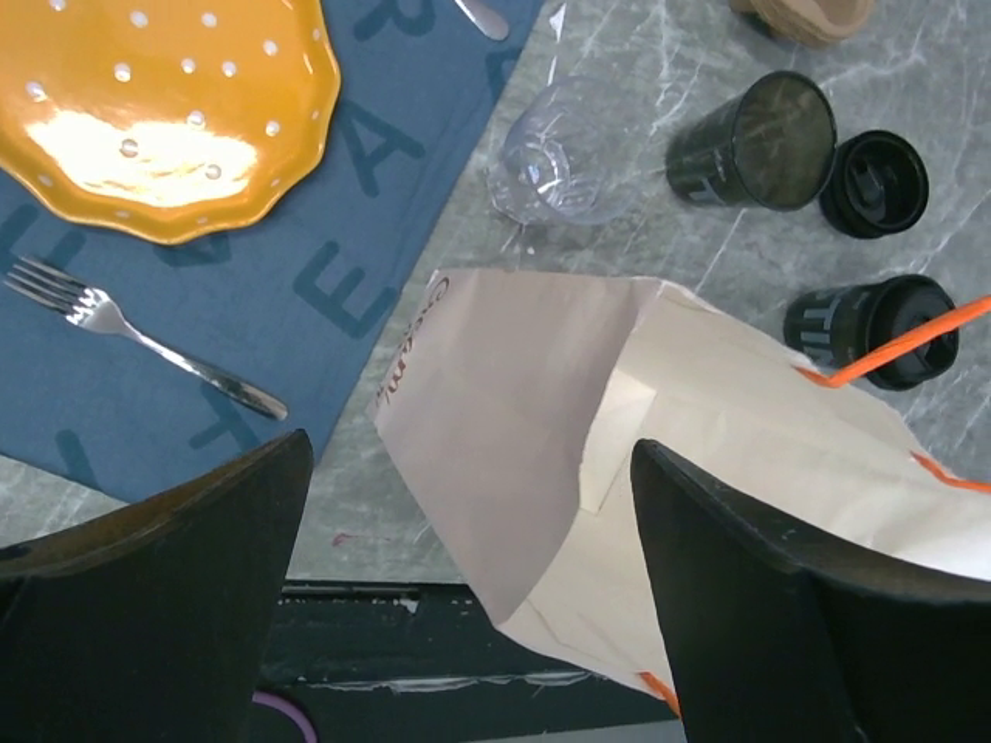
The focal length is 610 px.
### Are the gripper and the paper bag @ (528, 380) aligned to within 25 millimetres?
No

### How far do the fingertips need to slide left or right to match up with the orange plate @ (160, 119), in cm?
18.8 centimetres to the left

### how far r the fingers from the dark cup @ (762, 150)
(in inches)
16.4 inches

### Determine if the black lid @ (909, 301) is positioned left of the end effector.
No

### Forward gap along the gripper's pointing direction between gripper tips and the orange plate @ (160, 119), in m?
0.247 metres

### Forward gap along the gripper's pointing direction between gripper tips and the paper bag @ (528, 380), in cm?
5.9 centimetres

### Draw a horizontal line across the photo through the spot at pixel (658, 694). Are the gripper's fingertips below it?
No

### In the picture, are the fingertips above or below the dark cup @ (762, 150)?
Below

